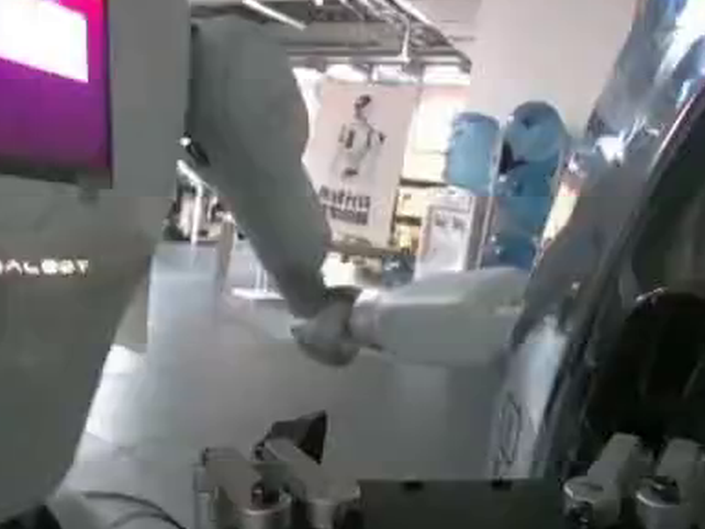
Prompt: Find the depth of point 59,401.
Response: 0.39m

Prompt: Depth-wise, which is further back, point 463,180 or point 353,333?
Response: point 463,180

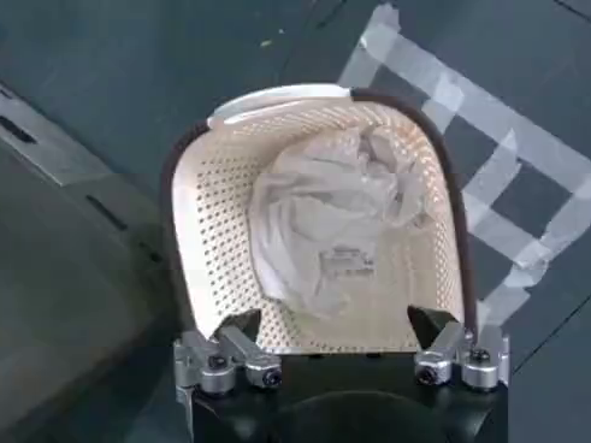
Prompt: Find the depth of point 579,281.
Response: 0.43m

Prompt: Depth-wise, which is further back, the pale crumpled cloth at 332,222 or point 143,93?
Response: point 143,93

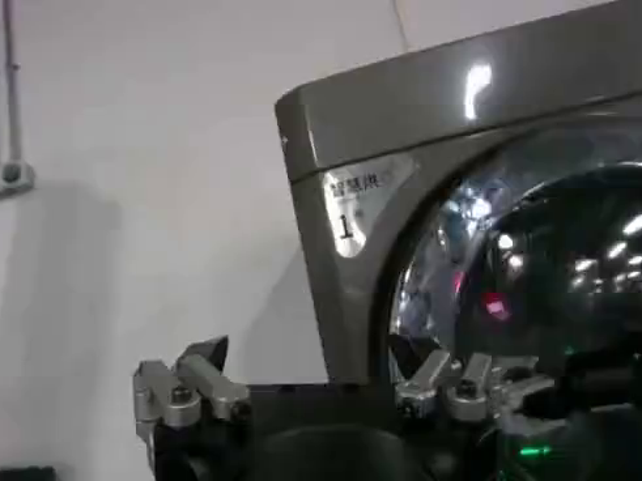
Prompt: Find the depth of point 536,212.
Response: 0.53m

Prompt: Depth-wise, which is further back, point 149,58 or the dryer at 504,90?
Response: point 149,58

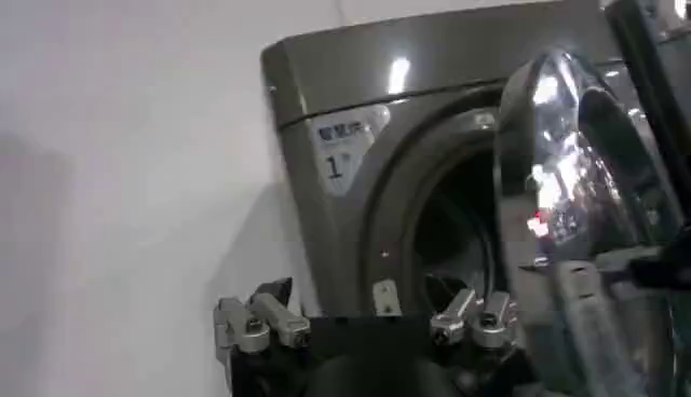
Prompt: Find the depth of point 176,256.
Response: 1.18m

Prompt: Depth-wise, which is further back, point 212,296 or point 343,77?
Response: point 212,296

